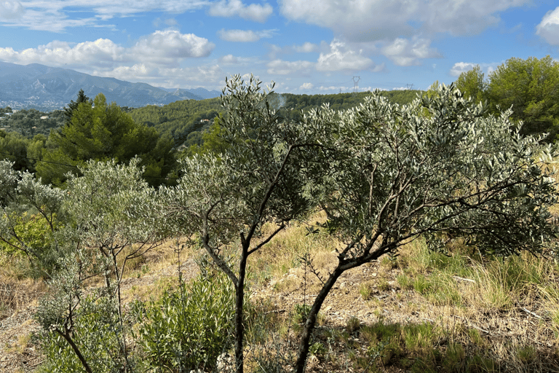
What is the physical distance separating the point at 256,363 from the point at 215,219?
92.4 inches

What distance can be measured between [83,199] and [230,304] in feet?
26.4

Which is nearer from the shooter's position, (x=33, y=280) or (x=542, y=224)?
(x=542, y=224)

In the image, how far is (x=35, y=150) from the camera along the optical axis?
41.2 metres

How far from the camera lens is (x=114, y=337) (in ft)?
16.5

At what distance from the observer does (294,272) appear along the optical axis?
8078 millimetres

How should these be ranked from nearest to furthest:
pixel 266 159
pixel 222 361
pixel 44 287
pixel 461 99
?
1. pixel 461 99
2. pixel 266 159
3. pixel 222 361
4. pixel 44 287

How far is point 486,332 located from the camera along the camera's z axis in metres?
4.45

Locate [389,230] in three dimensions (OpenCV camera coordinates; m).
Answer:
(0.99, 0.40, 2.76)

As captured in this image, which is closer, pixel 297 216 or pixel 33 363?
pixel 297 216

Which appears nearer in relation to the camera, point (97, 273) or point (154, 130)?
point (97, 273)

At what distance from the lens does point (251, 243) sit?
10688 millimetres

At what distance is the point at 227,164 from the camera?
3.48 m

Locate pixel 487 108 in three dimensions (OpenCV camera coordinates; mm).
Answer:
(1756, -661, 2586)

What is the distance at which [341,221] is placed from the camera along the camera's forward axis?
11.1 ft

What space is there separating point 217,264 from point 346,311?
314 centimetres

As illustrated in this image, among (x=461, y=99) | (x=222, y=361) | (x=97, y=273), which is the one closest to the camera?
(x=461, y=99)

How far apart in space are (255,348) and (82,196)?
8893 millimetres

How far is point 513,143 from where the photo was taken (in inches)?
98.7

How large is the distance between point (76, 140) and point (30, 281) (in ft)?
56.5

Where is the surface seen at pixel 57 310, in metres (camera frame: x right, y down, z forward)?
(-3.00, 1.67, 4.13)

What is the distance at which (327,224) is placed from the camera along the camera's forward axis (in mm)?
3436

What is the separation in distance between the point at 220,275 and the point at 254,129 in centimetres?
426
